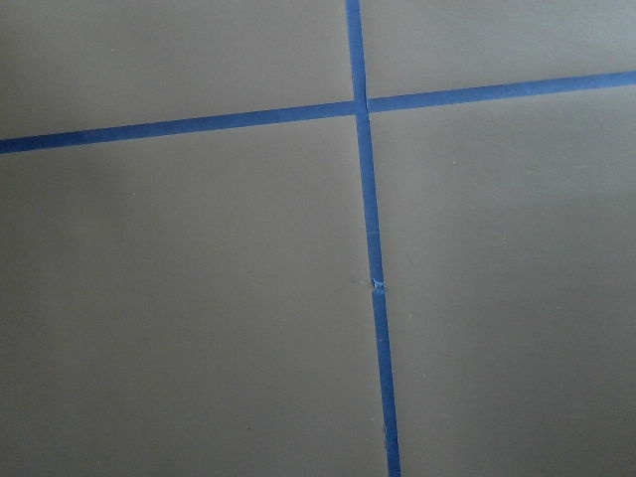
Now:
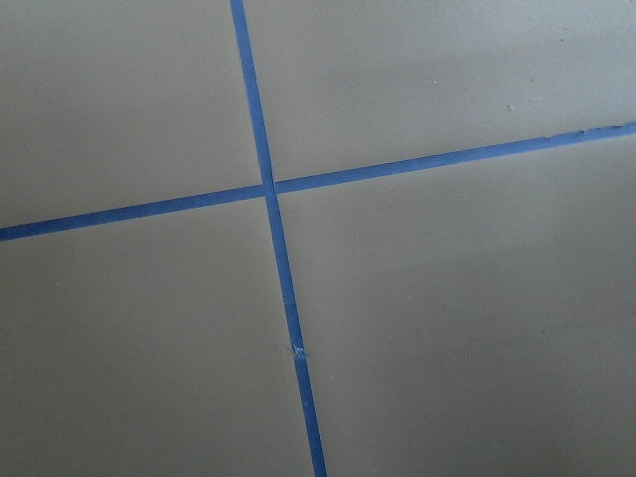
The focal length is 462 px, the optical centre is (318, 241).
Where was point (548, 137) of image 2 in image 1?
out of view
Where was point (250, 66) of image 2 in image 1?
out of view
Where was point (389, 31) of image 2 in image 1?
out of view
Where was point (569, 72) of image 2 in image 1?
out of view
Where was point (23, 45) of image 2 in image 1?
out of view
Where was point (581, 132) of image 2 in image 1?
out of view
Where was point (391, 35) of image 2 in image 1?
out of view
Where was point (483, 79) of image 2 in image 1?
out of view
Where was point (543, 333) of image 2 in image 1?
out of view
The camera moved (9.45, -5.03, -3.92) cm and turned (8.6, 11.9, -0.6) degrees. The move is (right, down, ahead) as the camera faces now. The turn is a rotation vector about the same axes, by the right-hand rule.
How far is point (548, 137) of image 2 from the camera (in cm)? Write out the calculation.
In image 1: out of view, so can't triangulate
Depth ≈ 44.8 cm
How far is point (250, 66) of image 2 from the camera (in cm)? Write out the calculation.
In image 1: out of view, so can't triangulate
Depth ≈ 40.3 cm
